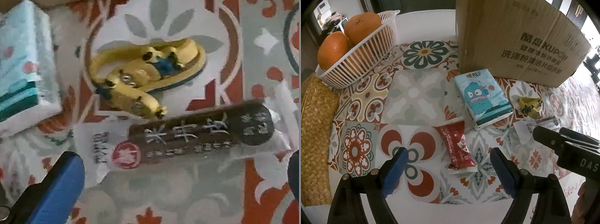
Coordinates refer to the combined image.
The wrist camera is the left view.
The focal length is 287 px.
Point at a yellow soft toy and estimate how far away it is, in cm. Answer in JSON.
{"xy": [144, 71], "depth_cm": 13.1}
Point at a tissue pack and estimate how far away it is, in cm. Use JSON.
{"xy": [18, 67], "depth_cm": 13.6}
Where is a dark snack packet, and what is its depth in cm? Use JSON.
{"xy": [199, 135], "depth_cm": 12.0}
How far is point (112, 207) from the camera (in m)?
0.134
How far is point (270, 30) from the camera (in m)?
0.142
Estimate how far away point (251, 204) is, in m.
0.121
